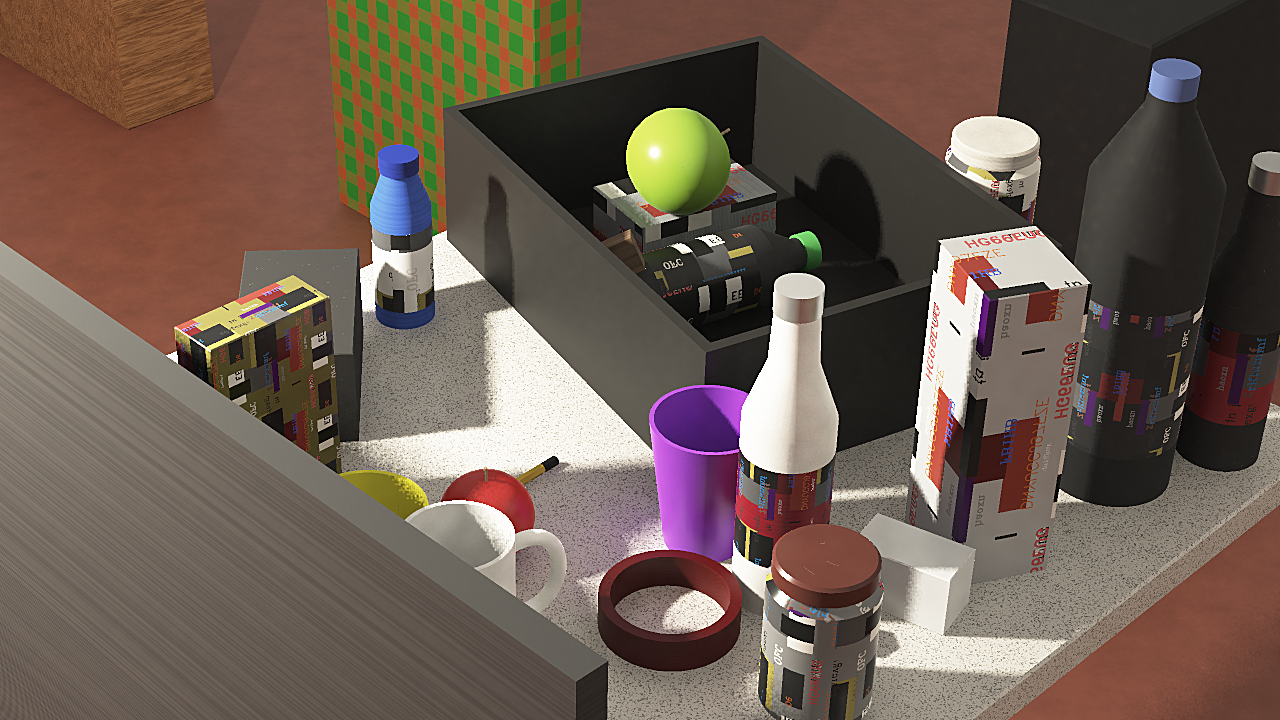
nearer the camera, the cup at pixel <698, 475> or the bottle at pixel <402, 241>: The cup
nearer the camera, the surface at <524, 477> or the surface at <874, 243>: The surface at <524, 477>
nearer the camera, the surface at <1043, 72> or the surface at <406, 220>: The surface at <406, 220>
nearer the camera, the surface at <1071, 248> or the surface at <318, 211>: The surface at <1071, 248>
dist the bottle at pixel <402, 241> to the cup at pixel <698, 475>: 0.4 metres
